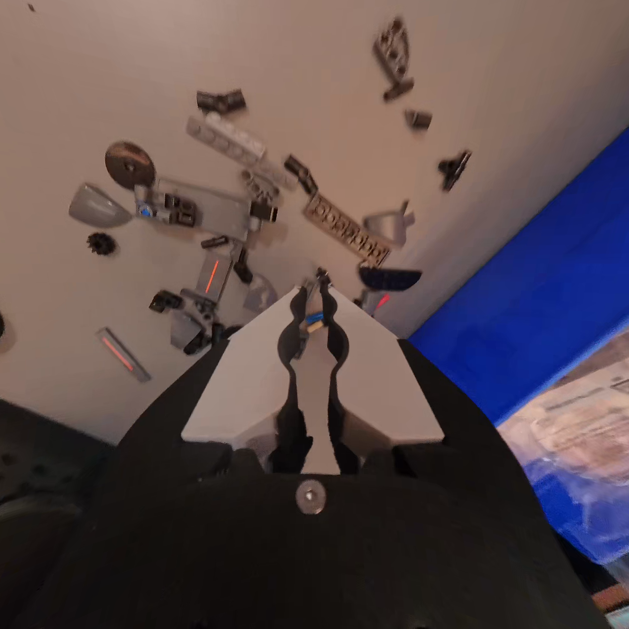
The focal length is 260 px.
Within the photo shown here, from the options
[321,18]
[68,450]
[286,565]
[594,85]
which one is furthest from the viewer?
[68,450]

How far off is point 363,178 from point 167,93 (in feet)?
0.379

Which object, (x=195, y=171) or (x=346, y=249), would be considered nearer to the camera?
(x=195, y=171)

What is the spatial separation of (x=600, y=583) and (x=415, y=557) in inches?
54.97

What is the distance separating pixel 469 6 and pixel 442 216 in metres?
0.105

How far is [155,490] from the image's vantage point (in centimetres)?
5.4

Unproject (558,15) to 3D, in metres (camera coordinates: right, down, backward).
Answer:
(0.135, -0.166, -0.146)

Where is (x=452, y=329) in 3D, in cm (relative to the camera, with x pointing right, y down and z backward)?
(9.7, 1.0, -18.4)

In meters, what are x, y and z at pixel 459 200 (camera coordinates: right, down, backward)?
(0.099, -0.078, -0.180)

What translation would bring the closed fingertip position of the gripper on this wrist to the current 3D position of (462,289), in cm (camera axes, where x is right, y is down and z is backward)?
(11.4, -0.4, -5.1)

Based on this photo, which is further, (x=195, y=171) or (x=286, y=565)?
(x=195, y=171)

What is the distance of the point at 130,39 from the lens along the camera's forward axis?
128mm

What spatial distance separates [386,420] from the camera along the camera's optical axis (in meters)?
0.068

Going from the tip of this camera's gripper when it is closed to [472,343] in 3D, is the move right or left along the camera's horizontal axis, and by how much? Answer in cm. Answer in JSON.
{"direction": "right", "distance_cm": 9.7}

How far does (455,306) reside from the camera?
197mm

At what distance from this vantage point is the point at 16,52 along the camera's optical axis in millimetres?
125

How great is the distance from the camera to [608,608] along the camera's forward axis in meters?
0.756

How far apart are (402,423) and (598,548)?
0.929 feet

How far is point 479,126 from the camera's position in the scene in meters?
0.164

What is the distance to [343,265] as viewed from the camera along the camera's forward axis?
0.619ft

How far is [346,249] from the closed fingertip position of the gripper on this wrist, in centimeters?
4.9

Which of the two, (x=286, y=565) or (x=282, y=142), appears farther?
(x=282, y=142)

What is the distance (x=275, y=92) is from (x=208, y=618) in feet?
0.642

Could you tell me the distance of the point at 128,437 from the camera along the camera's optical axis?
0.063 meters

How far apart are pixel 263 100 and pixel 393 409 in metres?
0.169

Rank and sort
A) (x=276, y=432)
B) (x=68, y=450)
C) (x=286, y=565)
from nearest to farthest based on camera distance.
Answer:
(x=286, y=565), (x=276, y=432), (x=68, y=450)

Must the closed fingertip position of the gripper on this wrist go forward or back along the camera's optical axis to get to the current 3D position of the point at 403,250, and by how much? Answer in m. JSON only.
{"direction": "forward", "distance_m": 0.037}
